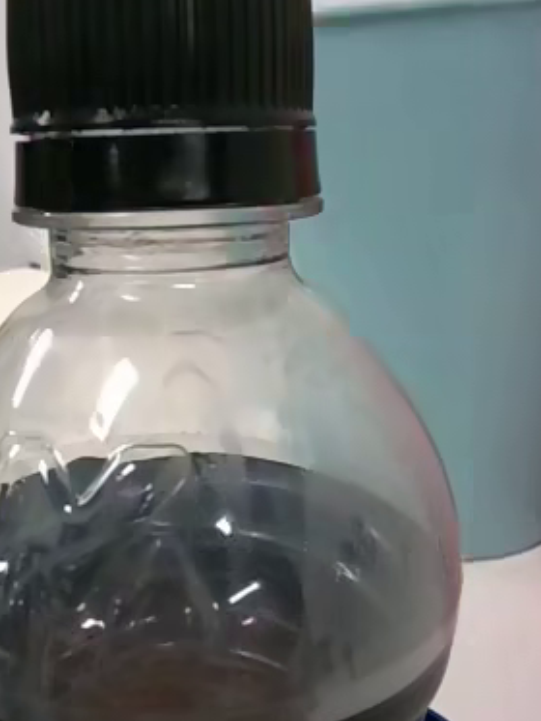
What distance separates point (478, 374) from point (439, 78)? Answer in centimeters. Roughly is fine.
11 cm
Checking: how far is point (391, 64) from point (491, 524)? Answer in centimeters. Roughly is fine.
19 cm
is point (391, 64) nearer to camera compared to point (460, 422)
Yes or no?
yes
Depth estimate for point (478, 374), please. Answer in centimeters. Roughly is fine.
31 cm
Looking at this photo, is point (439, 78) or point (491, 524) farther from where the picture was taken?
point (491, 524)
